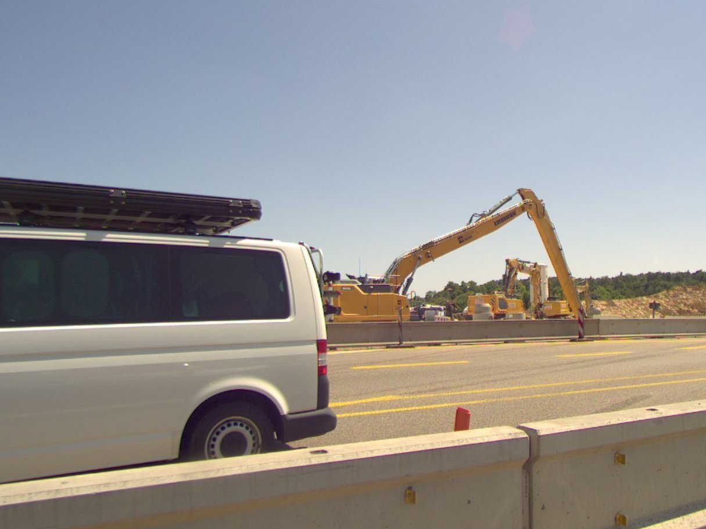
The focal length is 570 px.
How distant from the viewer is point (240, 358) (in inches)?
177

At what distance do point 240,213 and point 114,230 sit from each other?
3.03ft

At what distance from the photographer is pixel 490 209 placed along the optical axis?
1133 inches

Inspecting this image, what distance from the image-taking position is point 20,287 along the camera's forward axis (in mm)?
3977

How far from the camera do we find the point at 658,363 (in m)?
12.3

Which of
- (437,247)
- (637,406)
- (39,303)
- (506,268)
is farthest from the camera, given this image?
(506,268)

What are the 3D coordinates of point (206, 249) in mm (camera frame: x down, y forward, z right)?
(-108, 4635, -1140)

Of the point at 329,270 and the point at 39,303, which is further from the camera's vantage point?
the point at 329,270

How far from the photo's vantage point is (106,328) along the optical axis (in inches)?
162

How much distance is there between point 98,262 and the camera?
4.25 meters

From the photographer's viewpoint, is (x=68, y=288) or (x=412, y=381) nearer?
(x=68, y=288)

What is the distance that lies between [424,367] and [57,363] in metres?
8.43

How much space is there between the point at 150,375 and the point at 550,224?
2926 centimetres

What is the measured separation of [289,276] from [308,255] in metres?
0.29

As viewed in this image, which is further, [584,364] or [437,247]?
[437,247]

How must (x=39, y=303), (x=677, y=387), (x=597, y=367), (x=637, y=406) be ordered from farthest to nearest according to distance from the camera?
1. (x=597, y=367)
2. (x=677, y=387)
3. (x=637, y=406)
4. (x=39, y=303)

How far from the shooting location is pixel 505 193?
2944cm

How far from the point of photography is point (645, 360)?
42.5 ft

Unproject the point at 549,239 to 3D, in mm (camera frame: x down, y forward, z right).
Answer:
(-1321, 30588, 10824)

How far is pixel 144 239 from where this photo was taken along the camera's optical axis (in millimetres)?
4412

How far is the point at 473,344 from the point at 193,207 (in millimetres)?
13639

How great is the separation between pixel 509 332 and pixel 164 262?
56.9ft

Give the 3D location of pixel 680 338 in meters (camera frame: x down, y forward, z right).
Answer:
(2.58, 19.61, 11.84)
